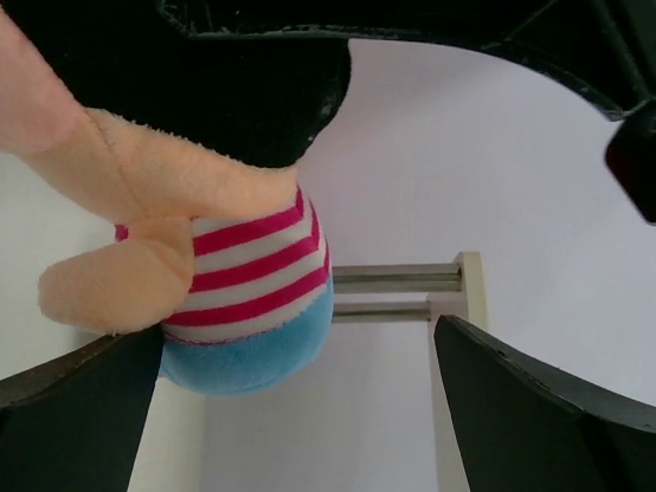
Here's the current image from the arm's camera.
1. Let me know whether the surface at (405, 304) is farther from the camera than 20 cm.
yes
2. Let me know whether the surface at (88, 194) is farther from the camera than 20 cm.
no
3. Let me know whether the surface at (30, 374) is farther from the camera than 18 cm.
no
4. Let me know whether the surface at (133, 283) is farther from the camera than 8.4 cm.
yes
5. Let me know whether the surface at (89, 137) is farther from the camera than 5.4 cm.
yes
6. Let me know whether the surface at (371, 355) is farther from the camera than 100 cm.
no
